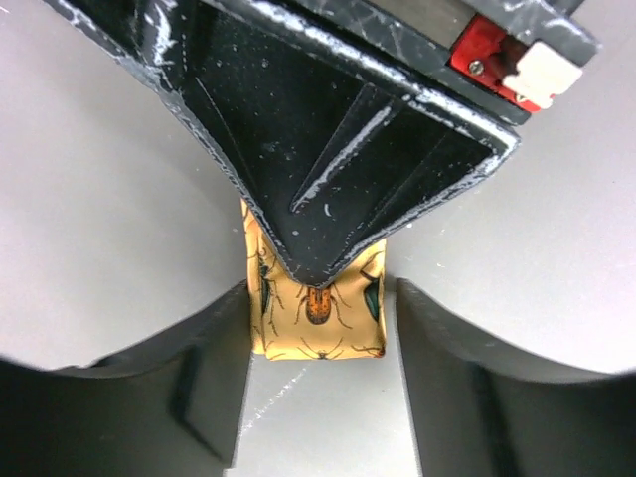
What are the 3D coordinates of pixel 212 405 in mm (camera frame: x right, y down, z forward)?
(-27, 40, 93)

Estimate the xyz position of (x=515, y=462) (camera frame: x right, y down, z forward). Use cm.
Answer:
(3.0, 3.5, 6.0)

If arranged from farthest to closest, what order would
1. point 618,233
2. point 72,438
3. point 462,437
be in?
1. point 618,233
2. point 462,437
3. point 72,438

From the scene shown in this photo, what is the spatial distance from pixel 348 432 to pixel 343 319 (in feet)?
0.227

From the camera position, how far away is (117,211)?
0.149 m

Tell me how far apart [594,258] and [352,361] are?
10.6 cm

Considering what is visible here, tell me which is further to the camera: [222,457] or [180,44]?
[222,457]

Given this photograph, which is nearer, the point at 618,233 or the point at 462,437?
the point at 462,437

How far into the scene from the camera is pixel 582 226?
151mm

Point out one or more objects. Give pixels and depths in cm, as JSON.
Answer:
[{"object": "small yellow roll", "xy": [316, 315], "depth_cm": 12.9}]

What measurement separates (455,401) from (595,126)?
4.93 inches

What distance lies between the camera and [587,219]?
15.1cm

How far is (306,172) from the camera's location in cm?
9.4

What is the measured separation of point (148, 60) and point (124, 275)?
110mm

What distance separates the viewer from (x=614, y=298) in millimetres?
157

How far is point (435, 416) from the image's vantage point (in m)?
0.093

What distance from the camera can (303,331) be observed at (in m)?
0.129

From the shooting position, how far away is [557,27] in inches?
2.01
